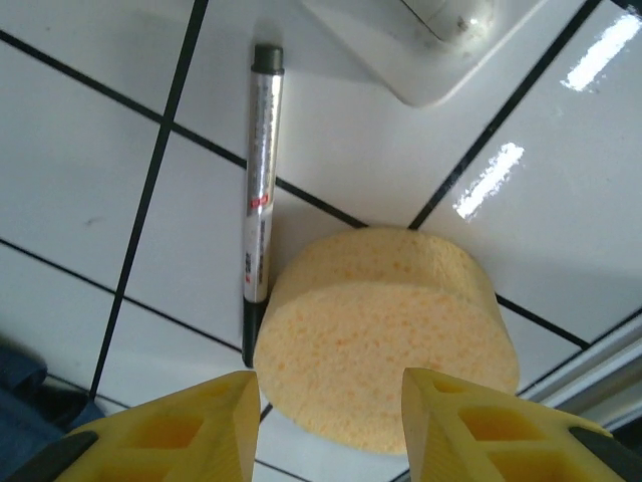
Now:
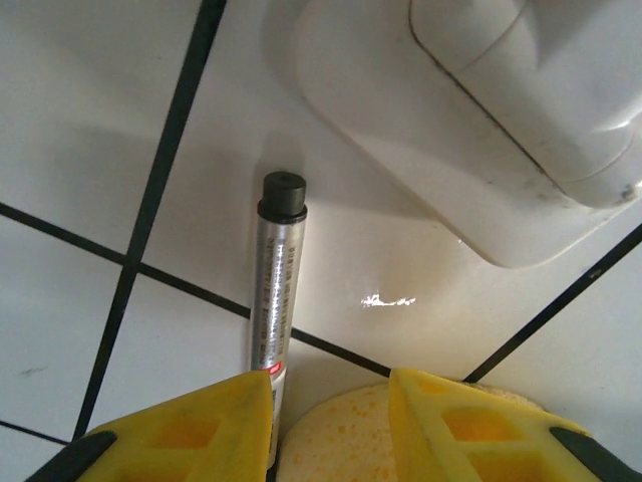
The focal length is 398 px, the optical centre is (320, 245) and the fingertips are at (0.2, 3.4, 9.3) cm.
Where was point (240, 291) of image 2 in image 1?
[239, 144]
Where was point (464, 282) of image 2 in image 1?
[401, 135]
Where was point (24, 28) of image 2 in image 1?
out of view
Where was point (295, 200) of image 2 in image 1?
[275, 59]
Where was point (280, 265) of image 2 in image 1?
[265, 108]
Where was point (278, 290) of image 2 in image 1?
[264, 130]
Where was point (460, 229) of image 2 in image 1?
[385, 78]
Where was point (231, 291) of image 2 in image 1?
[233, 145]
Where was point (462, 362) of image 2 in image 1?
[406, 206]
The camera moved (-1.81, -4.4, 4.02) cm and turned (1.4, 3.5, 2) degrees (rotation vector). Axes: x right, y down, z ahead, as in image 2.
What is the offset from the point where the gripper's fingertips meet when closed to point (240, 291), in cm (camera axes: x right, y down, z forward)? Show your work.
Same point in image 1: (239, 144)
Lens distortion: small
Corrected for the turn = (239, 144) rotated by (-1.4, -3.5, -2) degrees = (211, 156)
Disparity in y = 156 − 291 = -135 px
Pixels from centre = 156 − 245 = -89 px
Depth = (focal length × move down − pixels from centre × move ahead) ÷ disparity = (398 × (-4.4) − (-89) × 4.02) ÷ (-135) = (-1751.2 − (-357.78)) ÷ (-135) = -1393.42 ÷ (-135) = 10.3 cm
Right of the camera = (x − centre x) × depth ÷ focal length = (240 − 320) × 10.3 ÷ 398 = -2.1 cm
Down from the camera = (y − centre y) × depth ÷ focal length = (291 − 245) × 10.3 ÷ 398 = 1.2 cm
Offset = (right, down, depth) − fingertips = (-2.1, 1.2, 10.3) − (0.2, 3.4, 9.3) = (-2.3, -2.2, 1.0) cm
Would the fingertips close on that exact spot? no
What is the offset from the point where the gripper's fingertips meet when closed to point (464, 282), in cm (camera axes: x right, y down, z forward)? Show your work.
Same point in image 1: (401, 135)
Lens distortion: small
Corrected for the turn = (401, 135) rotated by (-1.4, -3.5, -2) degrees = (372, 144)
Disparity in y = 144 − 282 = -138 px
Pixels from centre = 144 − 245 = -101 px
Depth = (focal length × move down − pixels from centre × move ahead) ÷ disparity = (398 × (-4.4) − (-101) × 4.02) ÷ (-138) = (-1751.2 − (-406.02)) ÷ (-138) = -1345.18 ÷ (-138) = 9.7 cm
Right of the camera = (x − centre x) × depth ÷ focal length = (464 − 320) × 9.7 ÷ 398 = 3.5 cm
Down from the camera = (y − centre y) × depth ÷ focal length = (282 − 245) × 9.7 ÷ 398 = 0.9 cm
Offset = (right, down, depth) − fingertips = (3.5, 0.9, 9.7) − (0.2, 3.4, 9.3) = (3.3, -2.5, 0.4) cm
Would the fingertips close on that exact spot? no
